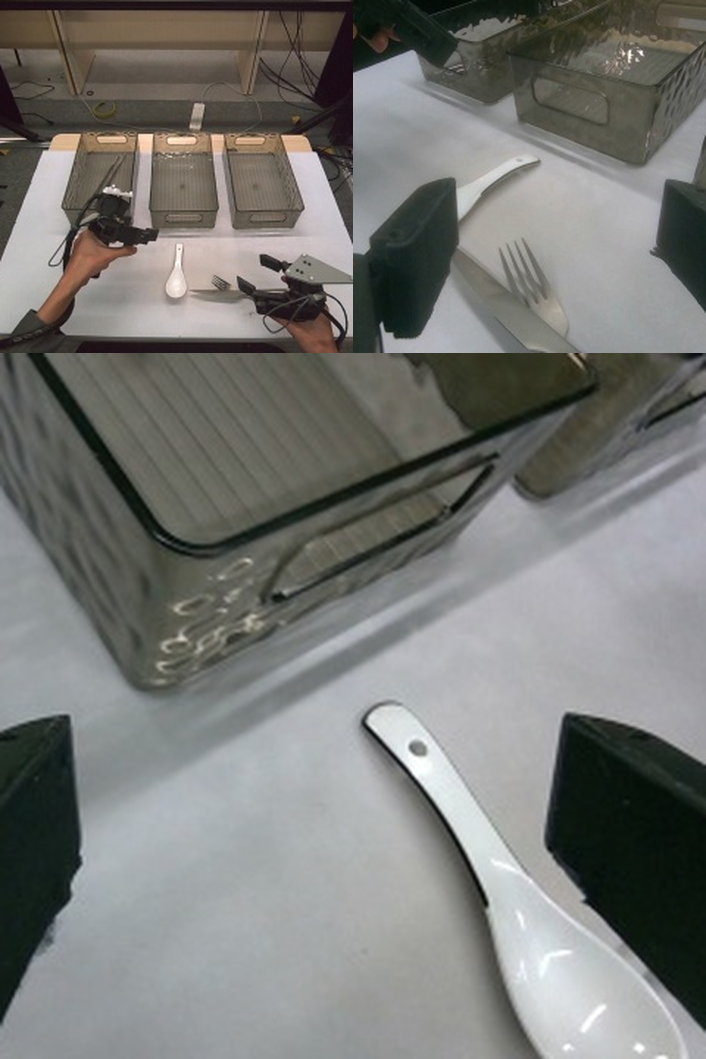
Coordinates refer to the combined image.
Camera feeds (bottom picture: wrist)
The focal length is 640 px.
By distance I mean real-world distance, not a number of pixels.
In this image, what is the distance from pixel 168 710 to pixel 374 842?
0.249 feet

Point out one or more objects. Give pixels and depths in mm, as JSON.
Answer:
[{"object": "spoon", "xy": [507, 907], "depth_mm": 210}]

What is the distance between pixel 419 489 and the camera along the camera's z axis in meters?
0.17

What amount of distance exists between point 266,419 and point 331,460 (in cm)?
3.0

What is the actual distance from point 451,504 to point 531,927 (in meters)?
0.14

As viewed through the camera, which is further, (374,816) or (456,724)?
(456,724)

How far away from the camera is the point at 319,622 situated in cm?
22.4

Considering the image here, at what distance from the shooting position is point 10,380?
0.15 meters

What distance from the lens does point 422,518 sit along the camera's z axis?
0.21 metres

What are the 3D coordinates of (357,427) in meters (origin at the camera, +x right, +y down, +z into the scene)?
(0.001, -0.114, 0.264)

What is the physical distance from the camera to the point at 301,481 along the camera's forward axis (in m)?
0.24

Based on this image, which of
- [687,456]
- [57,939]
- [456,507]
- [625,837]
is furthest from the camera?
[687,456]

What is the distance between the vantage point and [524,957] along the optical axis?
207 mm

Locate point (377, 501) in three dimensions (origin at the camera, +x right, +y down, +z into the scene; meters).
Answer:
(0.006, -0.051, 0.161)

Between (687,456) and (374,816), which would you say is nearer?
(374,816)

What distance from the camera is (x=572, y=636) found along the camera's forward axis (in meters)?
0.27

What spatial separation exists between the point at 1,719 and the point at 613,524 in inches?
10.52

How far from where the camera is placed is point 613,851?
0.09 m
